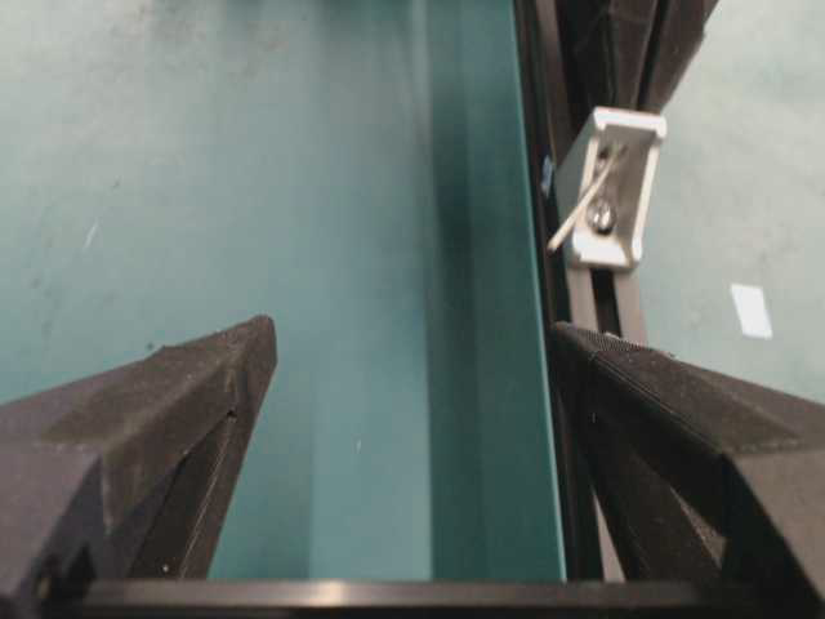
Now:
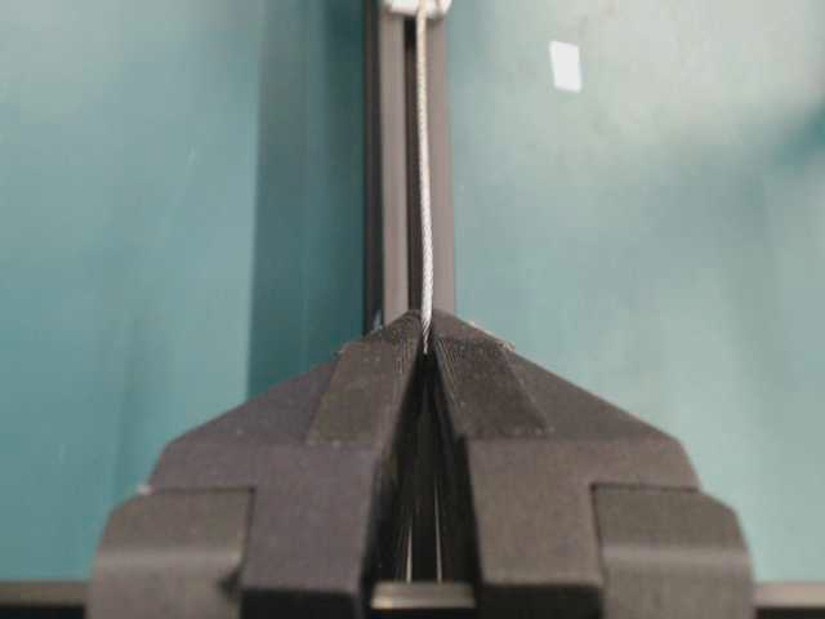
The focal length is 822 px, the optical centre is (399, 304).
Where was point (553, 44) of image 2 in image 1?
[735, 287]
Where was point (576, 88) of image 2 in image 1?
[767, 334]
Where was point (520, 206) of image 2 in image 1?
hidden
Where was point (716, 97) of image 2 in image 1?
out of view
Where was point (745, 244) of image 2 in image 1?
out of view
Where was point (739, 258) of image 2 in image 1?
out of view
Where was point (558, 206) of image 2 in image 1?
hidden
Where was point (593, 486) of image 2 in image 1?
moved
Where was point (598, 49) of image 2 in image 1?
[783, 289]
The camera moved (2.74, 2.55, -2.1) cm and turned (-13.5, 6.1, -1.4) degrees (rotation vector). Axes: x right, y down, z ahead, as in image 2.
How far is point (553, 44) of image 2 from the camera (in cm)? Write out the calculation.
In image 1: (735, 287)
Lens distortion: small
Without the rotation = (735, 287) rotated by (13.5, -6.1, 1.4) degrees = (648, 100)
Shift in x = 648 - 553 = 95 px
Pixels from centre = 648 - 399 = 249 px
Depth = (focal length · move right - pixels from centre · move ahead) / shift = (822 · 2.74 - 249 · (-2.1)) / 95 = (2252.28 - (-522.9)) / 95 = 2775.18 / 95 = 29.2 cm
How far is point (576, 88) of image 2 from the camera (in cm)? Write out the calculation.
In image 1: (767, 334)
Lens distortion: small
Without the rotation = (767, 334) rotated by (13.5, -6.1, 1.4) degrees = (673, 149)
Shift in x = 673 - 576 = 97 px
Pixels from centre = 673 - 399 = 274 px
Depth = (focal length · move right - pixels from centre · move ahead) / shift = (822 · 2.74 - 274 · (-2.1)) / 97 = (2252.28 - (-575.4)) / 97 = 2827.68 / 97 = 29.2 cm
